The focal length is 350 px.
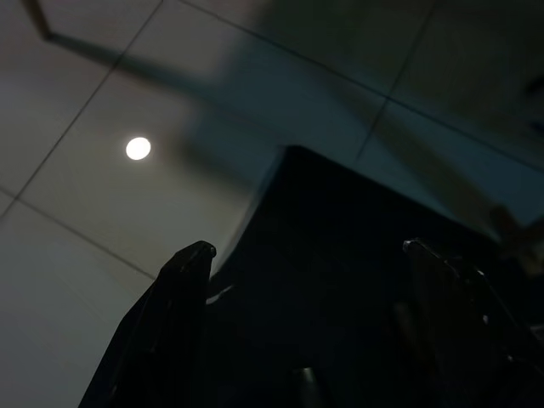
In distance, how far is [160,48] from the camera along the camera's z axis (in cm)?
81.5

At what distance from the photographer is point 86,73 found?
2.579 feet

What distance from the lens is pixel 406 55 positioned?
847mm

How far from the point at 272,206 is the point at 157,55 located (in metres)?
0.463

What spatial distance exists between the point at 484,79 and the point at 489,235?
0.398 meters

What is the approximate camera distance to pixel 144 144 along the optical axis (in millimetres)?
730

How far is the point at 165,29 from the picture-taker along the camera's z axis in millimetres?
832

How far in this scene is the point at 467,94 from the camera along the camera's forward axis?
829mm

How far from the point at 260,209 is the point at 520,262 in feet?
1.692

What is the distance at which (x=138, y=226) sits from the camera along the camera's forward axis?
668 mm

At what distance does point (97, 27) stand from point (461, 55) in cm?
88.8

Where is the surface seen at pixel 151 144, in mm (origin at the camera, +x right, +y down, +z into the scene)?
(-265, -126, 734)

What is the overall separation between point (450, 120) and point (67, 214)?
850 mm

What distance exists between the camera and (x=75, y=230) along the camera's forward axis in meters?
0.661

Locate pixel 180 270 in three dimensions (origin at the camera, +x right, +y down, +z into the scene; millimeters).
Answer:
(-24, 17, 87)

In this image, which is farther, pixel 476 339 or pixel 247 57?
pixel 247 57

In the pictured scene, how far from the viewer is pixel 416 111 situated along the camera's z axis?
2.624 feet

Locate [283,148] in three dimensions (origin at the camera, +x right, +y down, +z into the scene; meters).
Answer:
(0.015, -0.117, 0.737)

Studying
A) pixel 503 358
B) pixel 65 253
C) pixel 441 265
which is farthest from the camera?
pixel 65 253

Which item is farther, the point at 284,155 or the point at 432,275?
the point at 284,155

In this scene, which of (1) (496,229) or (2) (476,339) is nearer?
(2) (476,339)

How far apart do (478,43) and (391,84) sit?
26.8 centimetres

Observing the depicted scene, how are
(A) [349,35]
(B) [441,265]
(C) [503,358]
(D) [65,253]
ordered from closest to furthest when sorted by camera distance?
(C) [503,358] → (B) [441,265] → (D) [65,253] → (A) [349,35]
